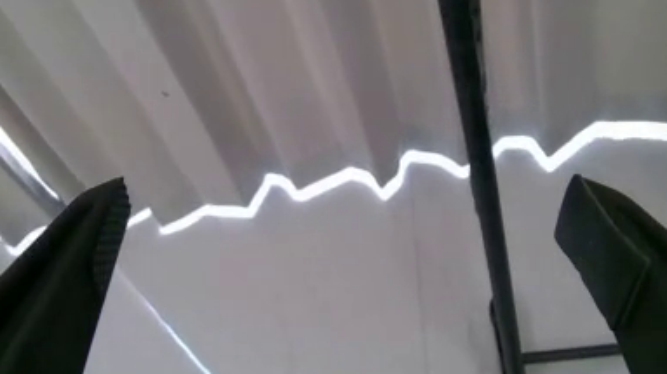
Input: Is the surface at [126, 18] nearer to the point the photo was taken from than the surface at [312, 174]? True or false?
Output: True.
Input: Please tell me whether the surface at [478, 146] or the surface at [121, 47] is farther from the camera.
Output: It's the surface at [121, 47].
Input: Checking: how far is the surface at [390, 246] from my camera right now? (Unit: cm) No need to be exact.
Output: It's 119 cm away.
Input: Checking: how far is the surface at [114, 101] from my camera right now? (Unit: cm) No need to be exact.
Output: The depth is 120 cm.
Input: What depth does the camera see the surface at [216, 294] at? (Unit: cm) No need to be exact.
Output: Roughly 121 cm from the viewpoint.
